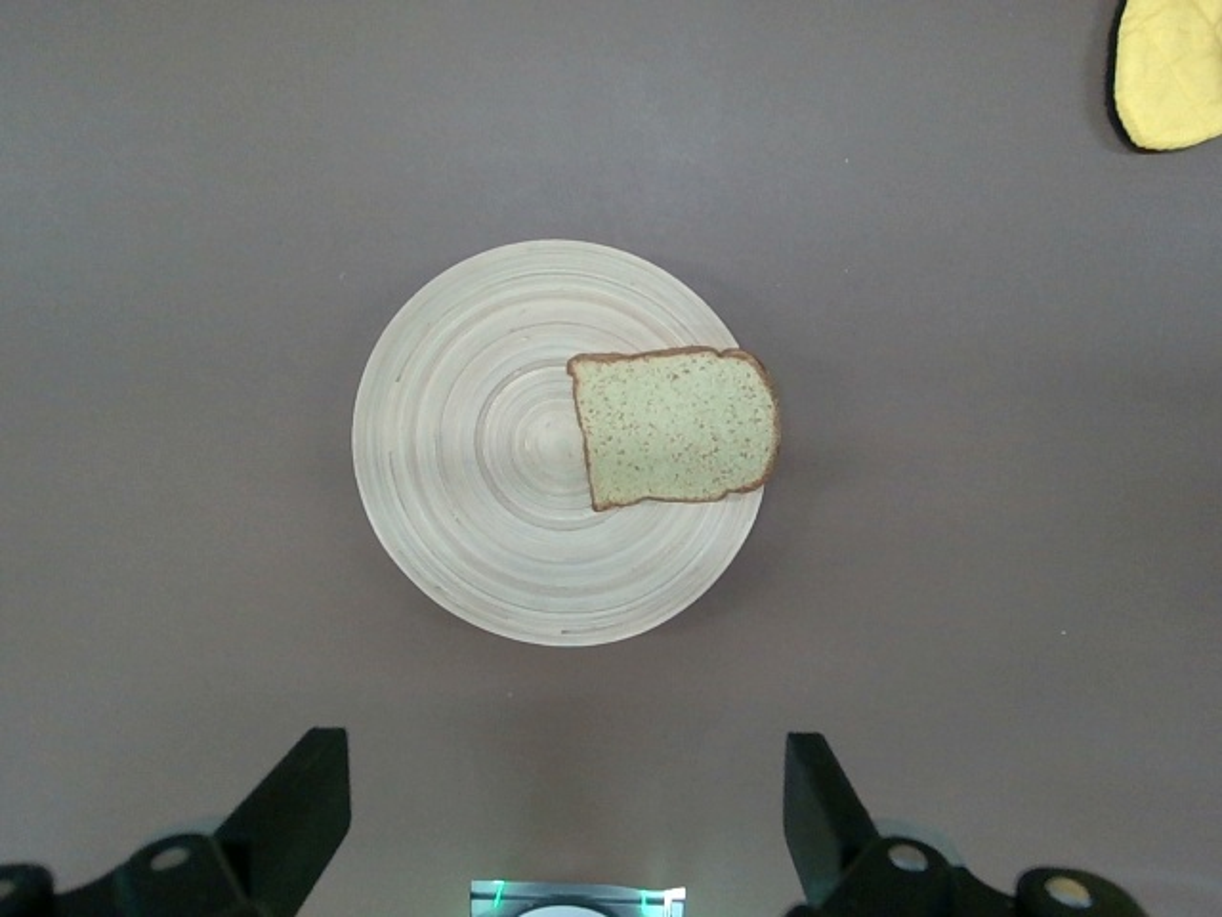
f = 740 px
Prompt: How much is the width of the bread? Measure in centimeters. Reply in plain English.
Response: 13.8 cm wide.

